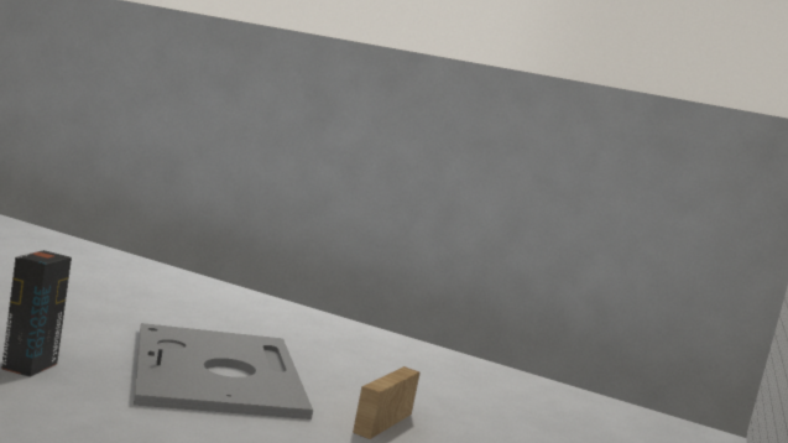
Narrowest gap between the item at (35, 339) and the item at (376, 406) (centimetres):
28 centimetres
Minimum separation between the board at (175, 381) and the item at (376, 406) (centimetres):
4 centimetres
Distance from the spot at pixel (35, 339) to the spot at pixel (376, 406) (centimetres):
31 centimetres
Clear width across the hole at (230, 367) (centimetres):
5 centimetres
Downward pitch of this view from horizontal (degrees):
8 deg
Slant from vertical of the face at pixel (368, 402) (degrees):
0 deg
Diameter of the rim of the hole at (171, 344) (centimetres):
3 centimetres
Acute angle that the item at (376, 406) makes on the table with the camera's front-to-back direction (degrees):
24 deg
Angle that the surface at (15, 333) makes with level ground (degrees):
90 deg
